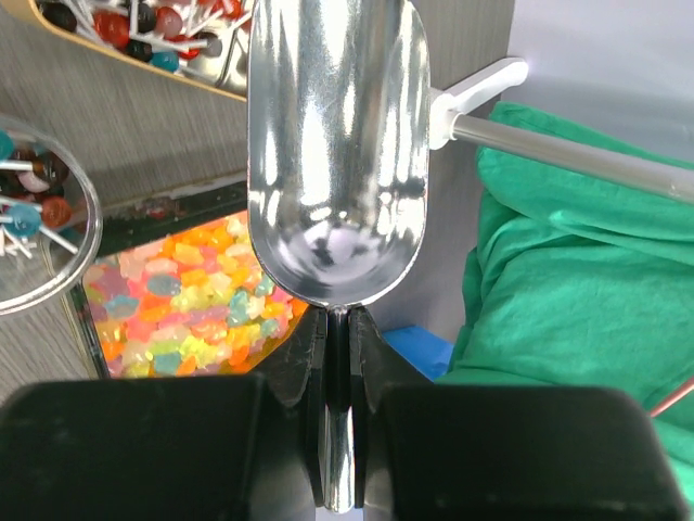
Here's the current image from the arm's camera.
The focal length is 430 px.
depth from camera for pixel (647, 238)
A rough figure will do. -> 37 centimetres
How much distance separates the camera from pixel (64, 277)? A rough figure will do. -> 20 centimetres
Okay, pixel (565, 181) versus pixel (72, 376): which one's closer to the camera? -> Pixel (72, 376)
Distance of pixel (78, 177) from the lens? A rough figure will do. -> 18 centimetres
